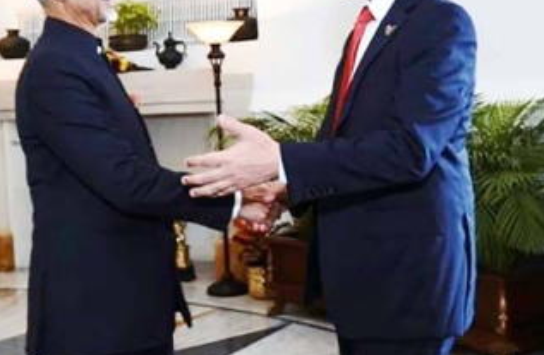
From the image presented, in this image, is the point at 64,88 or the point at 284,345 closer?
the point at 64,88

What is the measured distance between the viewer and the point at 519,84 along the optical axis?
423cm

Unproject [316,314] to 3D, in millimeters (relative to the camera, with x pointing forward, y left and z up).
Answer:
(4834, -226, -703)

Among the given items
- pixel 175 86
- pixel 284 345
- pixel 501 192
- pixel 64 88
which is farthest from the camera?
pixel 175 86

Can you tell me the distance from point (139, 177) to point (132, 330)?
318mm

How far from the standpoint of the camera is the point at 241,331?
15.1 feet

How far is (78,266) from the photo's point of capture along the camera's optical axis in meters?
1.88

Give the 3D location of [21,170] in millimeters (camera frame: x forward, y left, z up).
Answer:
(6256, 1698, 46)

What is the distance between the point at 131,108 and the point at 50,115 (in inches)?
8.4

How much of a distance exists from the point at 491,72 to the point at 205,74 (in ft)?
6.15

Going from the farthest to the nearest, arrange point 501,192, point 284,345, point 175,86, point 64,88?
point 175,86, point 284,345, point 501,192, point 64,88

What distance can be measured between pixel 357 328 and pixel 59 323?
1.99 ft

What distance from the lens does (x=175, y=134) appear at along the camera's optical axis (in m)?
6.37

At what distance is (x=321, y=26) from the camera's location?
5.26 m

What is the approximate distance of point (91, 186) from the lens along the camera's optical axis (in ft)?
6.12

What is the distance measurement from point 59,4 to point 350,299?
34.3 inches

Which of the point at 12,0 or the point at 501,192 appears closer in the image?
the point at 501,192

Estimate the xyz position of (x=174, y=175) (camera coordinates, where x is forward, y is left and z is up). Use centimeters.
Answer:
(195, 20, 0)

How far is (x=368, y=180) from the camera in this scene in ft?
5.94

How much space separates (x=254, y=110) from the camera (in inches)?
219

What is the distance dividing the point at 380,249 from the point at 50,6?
2.83ft

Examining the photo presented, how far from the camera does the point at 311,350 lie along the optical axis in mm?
4221

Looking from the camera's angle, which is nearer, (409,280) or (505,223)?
(409,280)
